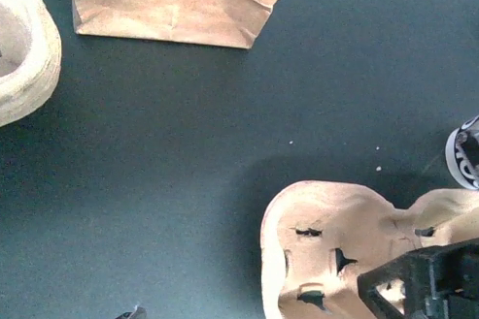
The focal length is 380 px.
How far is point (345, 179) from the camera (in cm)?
30.3
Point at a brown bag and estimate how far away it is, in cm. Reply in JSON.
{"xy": [197, 6], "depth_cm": 23.8}
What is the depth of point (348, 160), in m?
0.306
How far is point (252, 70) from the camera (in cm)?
28.6
